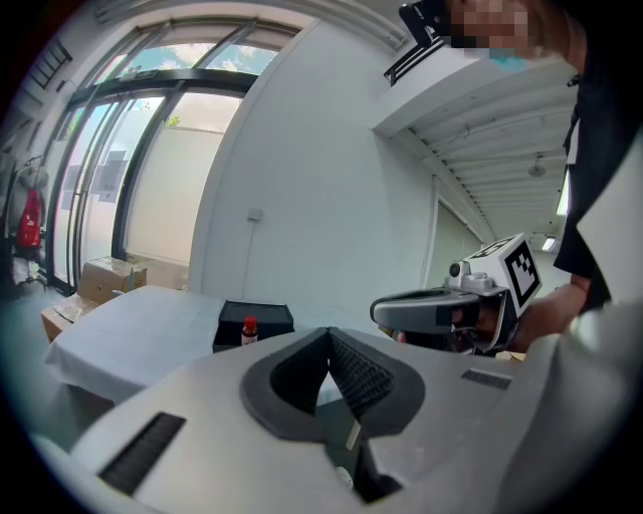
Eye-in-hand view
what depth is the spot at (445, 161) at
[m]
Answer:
1.569 m
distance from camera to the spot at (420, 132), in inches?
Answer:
50.0 in
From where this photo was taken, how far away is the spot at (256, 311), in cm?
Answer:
51.5 cm
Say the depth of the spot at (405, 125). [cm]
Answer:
107.3 cm
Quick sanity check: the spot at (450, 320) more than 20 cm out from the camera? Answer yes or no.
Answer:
No
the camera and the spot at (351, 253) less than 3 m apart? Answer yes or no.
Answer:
Yes
